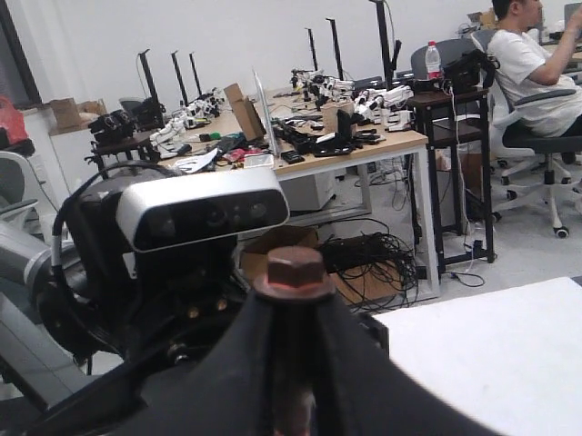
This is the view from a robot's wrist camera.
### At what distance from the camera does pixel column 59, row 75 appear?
Measured from the camera, pixel column 59, row 75 is 4.19 meters away.

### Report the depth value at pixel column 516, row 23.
Relative to the camera, pixel column 516, row 23 sits at a depth of 2.15 meters.

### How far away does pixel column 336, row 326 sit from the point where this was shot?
The z-distance from the camera to pixel column 336, row 326 is 0.09 meters.

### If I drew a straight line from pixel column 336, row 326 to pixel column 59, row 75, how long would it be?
Going straight from pixel column 336, row 326 to pixel column 59, row 75 covers 4.78 meters.

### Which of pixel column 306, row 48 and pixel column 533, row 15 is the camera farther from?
In terms of distance to the camera, between pixel column 306, row 48 and pixel column 533, row 15 the larger belongs to pixel column 306, row 48.

